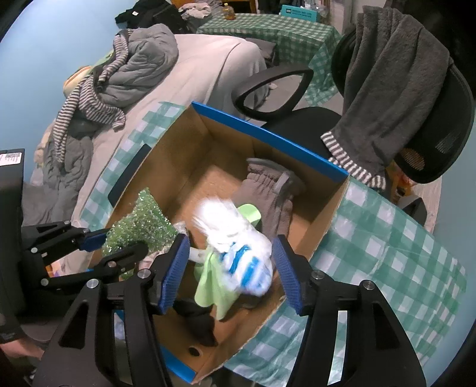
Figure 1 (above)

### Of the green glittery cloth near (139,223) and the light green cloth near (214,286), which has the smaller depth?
The green glittery cloth.

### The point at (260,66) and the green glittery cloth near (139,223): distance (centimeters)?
117.1 cm.

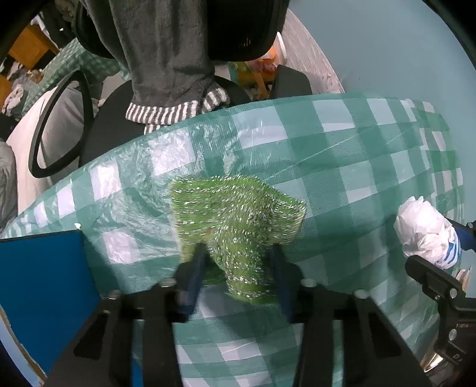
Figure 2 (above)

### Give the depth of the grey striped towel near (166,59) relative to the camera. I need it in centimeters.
27.5 cm.

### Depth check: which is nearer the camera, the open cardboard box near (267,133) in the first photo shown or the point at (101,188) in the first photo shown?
The open cardboard box near (267,133) in the first photo shown.

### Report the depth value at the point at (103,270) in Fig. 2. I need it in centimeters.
12.7 cm.

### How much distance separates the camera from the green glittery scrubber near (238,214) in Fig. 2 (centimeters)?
11.1 cm.

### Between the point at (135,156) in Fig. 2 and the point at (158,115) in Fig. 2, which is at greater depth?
The point at (158,115) in Fig. 2.

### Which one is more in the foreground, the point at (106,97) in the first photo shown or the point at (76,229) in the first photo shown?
The point at (76,229) in the first photo shown.

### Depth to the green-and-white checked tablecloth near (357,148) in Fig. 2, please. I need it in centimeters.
12.8 cm.

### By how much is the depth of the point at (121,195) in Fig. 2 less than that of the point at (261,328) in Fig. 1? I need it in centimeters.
9.8 cm.

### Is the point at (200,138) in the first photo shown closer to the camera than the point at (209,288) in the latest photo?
No.

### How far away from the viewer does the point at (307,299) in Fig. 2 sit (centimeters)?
6.6 cm.

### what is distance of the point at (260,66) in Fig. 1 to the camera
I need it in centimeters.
94.2 cm.

